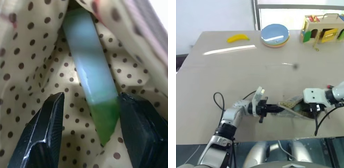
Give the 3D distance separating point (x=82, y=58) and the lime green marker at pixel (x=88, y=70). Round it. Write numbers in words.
one centimetre
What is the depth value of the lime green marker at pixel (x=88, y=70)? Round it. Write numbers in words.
eleven centimetres
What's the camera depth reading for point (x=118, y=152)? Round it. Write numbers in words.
ten centimetres
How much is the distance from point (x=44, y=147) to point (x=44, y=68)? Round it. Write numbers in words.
seven centimetres
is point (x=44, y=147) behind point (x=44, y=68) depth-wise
nope
